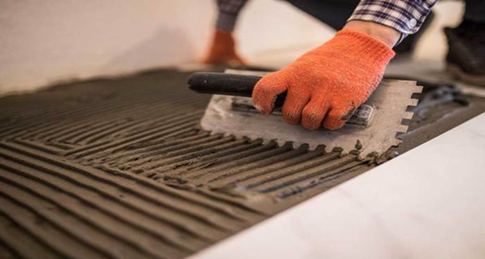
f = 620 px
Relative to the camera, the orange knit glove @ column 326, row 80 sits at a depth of 28.6 inches.
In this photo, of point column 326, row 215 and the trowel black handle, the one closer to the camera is point column 326, row 215.
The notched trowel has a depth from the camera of 32.0 inches.
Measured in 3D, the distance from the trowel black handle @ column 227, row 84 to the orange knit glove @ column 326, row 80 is 5.0 inches.
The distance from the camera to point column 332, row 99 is 28.5 inches.
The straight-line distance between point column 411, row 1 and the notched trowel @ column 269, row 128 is 9.6 inches.
